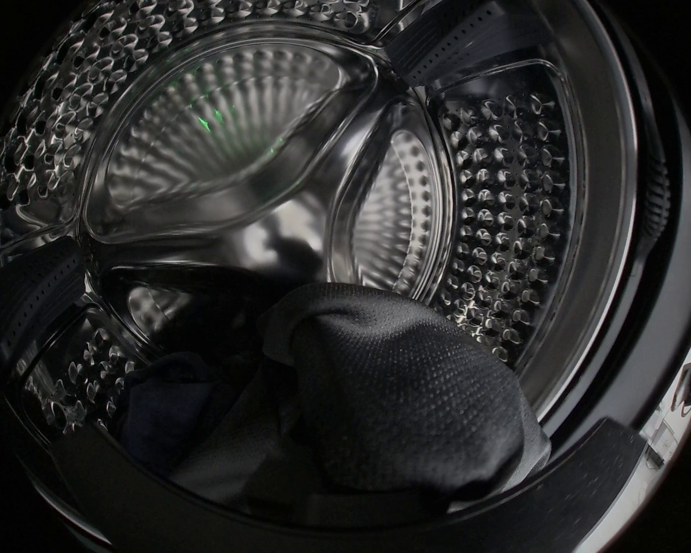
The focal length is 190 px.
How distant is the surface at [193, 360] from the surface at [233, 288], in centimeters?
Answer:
8 centimeters
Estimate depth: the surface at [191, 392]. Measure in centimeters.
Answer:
10 centimeters
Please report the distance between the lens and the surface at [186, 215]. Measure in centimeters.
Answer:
13 centimeters
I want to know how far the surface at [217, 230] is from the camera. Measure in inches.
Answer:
6 inches
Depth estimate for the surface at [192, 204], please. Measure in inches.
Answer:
5 inches
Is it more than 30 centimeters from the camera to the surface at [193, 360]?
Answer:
no
